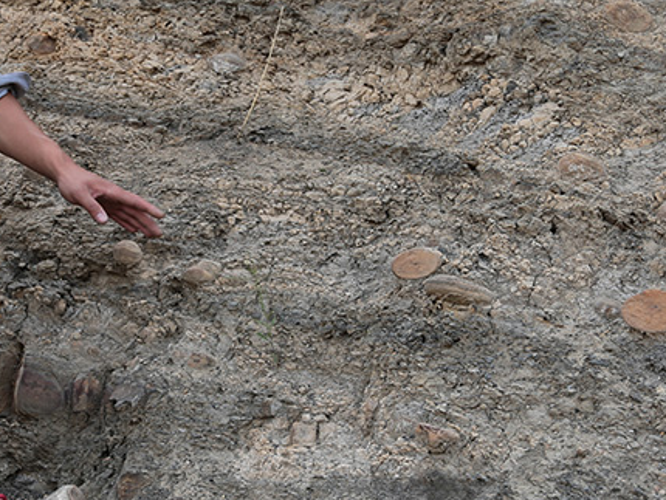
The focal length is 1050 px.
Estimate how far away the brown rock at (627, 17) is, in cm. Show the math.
Endpoints: (600, 16), (654, 16)
Physical size ≈ 13.2 cm
Apparent size = 654 - 600 = 54 px
Depth = focal length * physical size / apparent size = 1050 * 13.2 / 54 = 256.7 cm
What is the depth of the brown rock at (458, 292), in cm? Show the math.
Endpoints: (424, 280), (492, 301)
Physical size ≈ 15.3 cm
Apparent size = sqrt((492 - 424)^2 + (301 - 280)^2) = 71 px
Depth = focal length * physical size / apparent size = 1050 * 15.3 / 71 = 226.3 cm
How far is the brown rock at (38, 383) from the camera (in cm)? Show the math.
Endpoints: (40, 357), (40, 418)
Physical size ≈ 13.6 cm
Apparent size = 418 - 357 = 61 px
Depth = focal length * physical size / apparent size = 1050 * 13.6 / 61 = 234.1 cm
